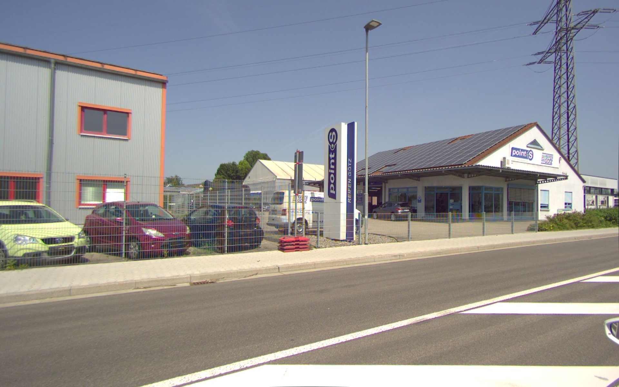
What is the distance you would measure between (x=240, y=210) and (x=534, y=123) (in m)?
31.5

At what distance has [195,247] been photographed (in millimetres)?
9703

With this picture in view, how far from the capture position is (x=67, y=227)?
788cm

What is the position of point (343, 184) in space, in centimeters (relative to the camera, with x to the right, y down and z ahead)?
(123, -44, 1254)

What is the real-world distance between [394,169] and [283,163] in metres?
44.3

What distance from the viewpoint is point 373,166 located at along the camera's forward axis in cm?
3530

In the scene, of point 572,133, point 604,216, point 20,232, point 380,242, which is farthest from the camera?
point 572,133

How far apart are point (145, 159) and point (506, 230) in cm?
1853

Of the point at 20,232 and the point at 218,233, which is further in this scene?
the point at 218,233

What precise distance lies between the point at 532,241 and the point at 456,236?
3.17 m

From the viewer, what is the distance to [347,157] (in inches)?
487

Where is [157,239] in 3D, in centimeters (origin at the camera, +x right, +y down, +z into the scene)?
(-398, 107, 819)

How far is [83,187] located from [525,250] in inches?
705

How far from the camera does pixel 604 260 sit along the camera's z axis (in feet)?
28.0

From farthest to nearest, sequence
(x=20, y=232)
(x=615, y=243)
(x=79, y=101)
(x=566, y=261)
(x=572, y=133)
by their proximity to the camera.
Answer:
1. (x=572, y=133)
2. (x=79, y=101)
3. (x=615, y=243)
4. (x=566, y=261)
5. (x=20, y=232)

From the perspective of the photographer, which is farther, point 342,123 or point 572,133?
point 572,133

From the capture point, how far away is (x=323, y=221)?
1315 centimetres

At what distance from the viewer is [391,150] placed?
41835mm

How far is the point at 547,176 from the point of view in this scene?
31.1 m

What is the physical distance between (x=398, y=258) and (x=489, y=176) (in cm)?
2103

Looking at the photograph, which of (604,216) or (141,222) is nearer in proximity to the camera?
(141,222)

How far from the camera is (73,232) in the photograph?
784 centimetres

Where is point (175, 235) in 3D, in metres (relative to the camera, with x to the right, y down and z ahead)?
(-3.72, 1.04, 8.64)
